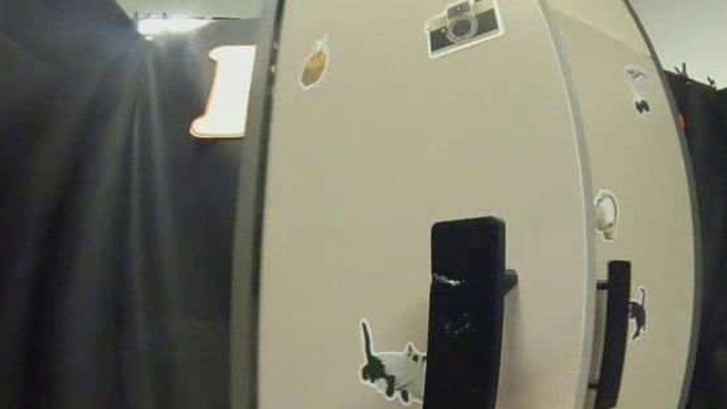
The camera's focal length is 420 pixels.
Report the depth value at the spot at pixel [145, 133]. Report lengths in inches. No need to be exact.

29 inches

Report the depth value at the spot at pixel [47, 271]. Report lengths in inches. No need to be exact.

19 inches

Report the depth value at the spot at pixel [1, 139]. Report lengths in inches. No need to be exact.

15 inches

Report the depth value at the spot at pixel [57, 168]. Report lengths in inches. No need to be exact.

21 inches

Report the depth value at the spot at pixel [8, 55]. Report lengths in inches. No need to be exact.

15 inches

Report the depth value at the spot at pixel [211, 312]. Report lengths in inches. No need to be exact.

27 inches

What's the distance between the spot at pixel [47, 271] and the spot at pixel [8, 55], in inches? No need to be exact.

15 inches

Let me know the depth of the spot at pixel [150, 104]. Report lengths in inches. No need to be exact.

30 inches

